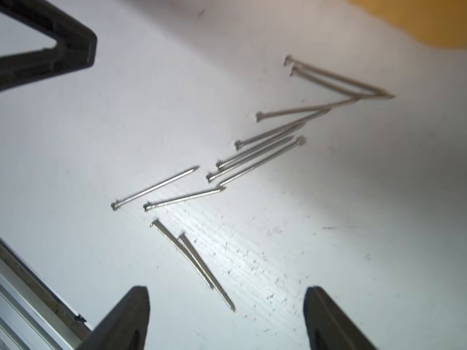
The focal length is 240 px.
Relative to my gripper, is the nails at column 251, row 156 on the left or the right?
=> right
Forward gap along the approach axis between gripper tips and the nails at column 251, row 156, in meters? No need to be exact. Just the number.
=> 0.11
